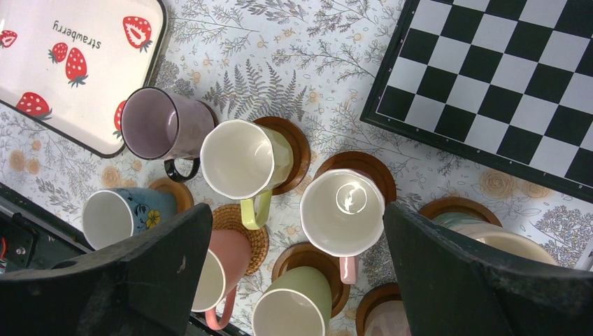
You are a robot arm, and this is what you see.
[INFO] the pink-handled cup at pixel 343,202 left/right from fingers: Right: 5 cm
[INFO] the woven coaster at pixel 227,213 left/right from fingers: Left: 10 cm
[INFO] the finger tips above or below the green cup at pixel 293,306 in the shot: Above
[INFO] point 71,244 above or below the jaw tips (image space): Below
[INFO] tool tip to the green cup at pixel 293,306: 25 cm
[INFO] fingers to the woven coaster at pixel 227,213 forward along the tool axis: 16 cm
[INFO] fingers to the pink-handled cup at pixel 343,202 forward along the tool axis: 12 cm
